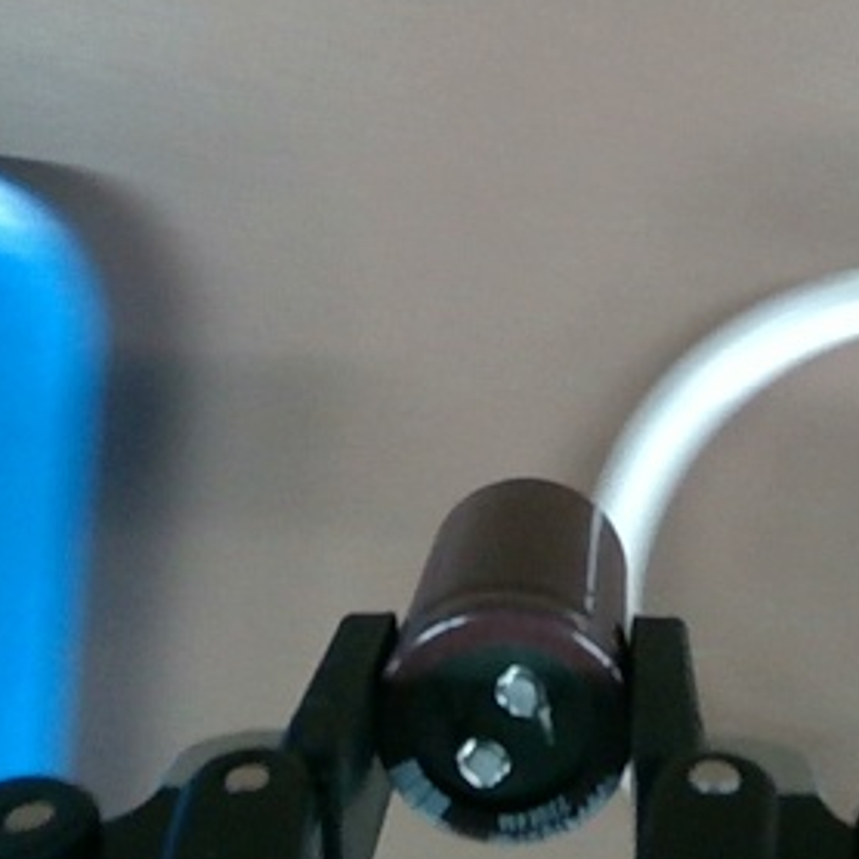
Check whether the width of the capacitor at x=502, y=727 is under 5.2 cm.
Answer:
yes
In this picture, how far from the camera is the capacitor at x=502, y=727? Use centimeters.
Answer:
about 13.8 cm
